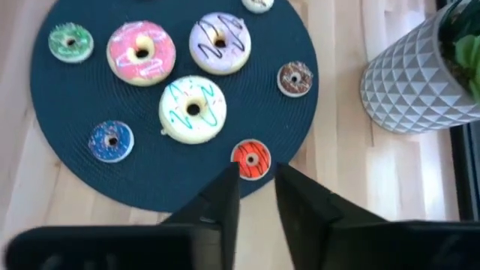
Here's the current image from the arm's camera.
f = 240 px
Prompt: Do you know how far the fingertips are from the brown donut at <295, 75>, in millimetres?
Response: The brown donut at <295, 75> lies roughly 254 mm from the fingertips.

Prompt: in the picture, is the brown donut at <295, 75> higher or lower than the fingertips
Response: In the picture, the brown donut at <295, 75> appears higher than the fingertips.

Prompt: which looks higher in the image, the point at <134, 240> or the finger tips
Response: The finger tips are higher in the image.

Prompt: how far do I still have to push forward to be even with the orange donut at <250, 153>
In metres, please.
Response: Moving straight along its axis, the tool tip reaches the level of the orange donut at <250, 153> after 0.179 m.

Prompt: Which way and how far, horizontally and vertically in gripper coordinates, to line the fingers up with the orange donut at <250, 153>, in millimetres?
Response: Aligning the claw with the orange donut at <250, 153> in the tool frame takes 5 mm right and 73 mm down.

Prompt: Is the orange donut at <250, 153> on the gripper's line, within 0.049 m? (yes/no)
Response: No.

